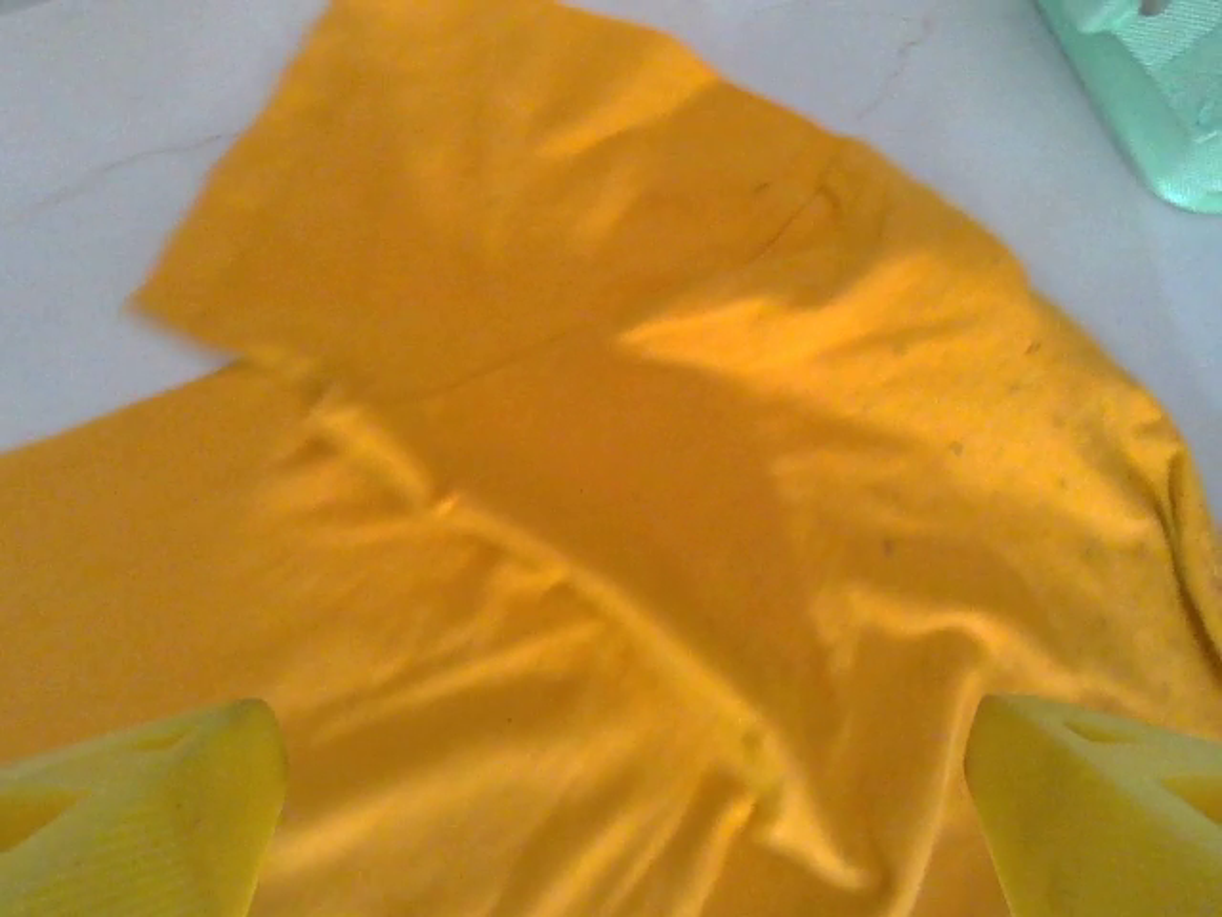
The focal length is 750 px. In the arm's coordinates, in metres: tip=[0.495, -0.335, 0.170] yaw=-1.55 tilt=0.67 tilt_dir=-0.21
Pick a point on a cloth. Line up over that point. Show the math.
Cloth: pixel (634, 486)
Going straight down, the gripper lands at: (544, 666)
Gap right in the image ≈ 0.027 m
Gap up in the image ≈ 0.054 m
Image right, in the arm's axes = (cos(yaw), sin(yaw)) = (cos(-1.55), sin(-1.55)) = (0.021, -1.000)
Image up, in the arm's axes = (-sin(yaw), cos(yaw)) = (1.000, 0.021)
Move = gap right × image right + gap up × image up = 0.027 × (0.021, -1.000) + 0.054 × (1.000, 0.021) = (0.055, -0.026) m
Target = tip + move = (0.495, -0.335) + (0.055, -0.026) = (0.550, -0.361) m
Length of the move = √(0.055² + (-0.026)²) = 0.061 m
Lined up before moving (within 0.02 m)? 0.061 ≥ 0.02, so no
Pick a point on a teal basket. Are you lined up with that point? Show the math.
Teal basket: pixel (1148, 65)
Going straight down, the gripper lands at: (544, 666)
Gap right in the image ≈ 0.215 m
Gap up in the image ≈ 0.208 m
Image right, in the arm's axes = (cos(yaw), sin(yaw)) = (cos(-1.55), sin(-1.55)) = (0.021, -1.000)
Image up, in the arm's axes = (-sin(yaw), cos(yaw)) = (1.000, 0.021)
Move = gap right × image right + gap up × image up = 0.215 × (0.021, -1.000) + 0.208 × (1.000, 0.021) = (0.213, -0.211) m
Target = tip + move = (0.495, -0.335) + (0.213, -0.211) = (0.708, -0.546) m
Length of the move = √(0.213² + (-0.211)²) = 0.300 m
Lined up (within 0.02 m)? 0.300 ≥ 0.02, so no
